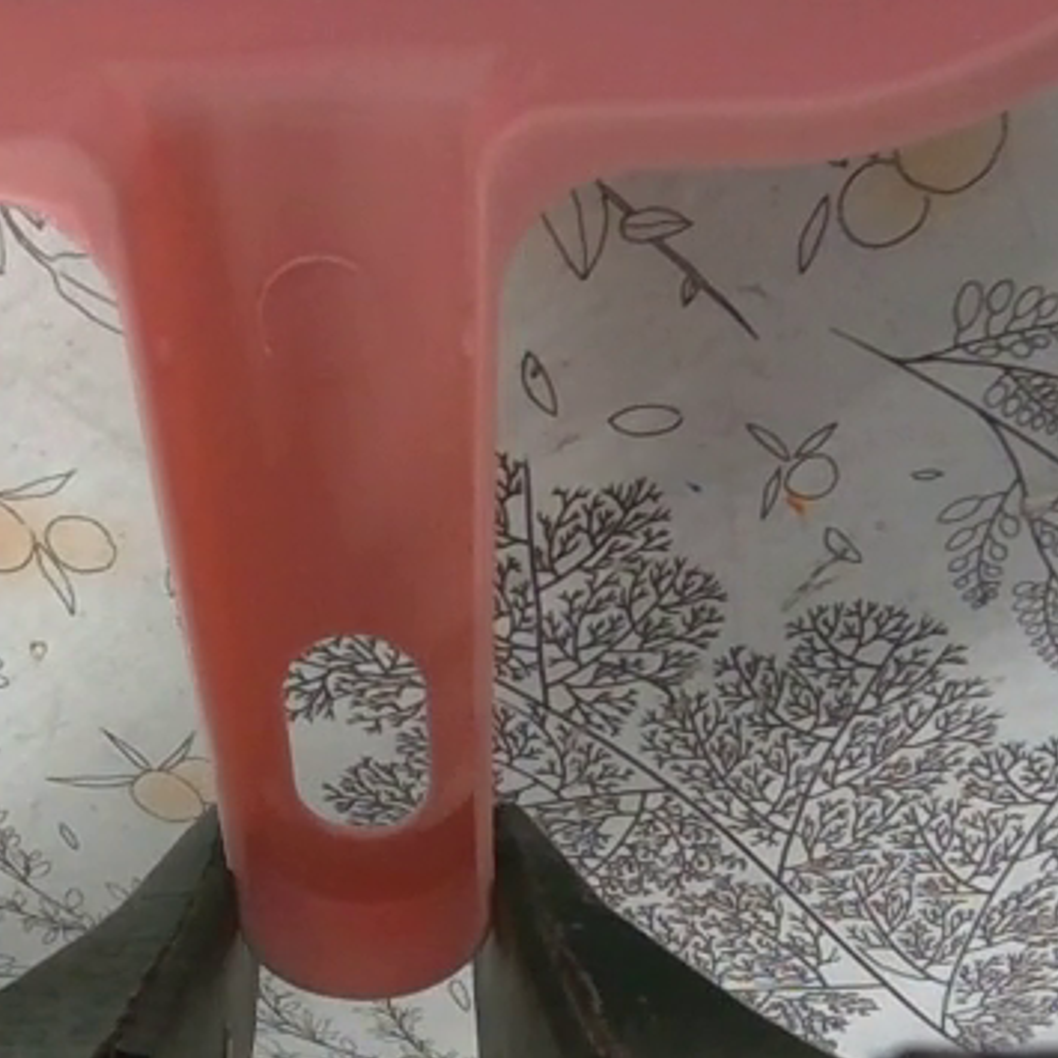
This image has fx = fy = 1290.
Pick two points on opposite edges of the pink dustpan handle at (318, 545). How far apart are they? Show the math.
Real size ≈ 2.5 cm
Endpoints: (174, 558), (488, 530)
Size in the image = √((488 - 174)² + (558 - 530)²) = 315 px
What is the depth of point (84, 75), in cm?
8.7
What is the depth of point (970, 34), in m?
0.084
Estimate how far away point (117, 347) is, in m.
0.132
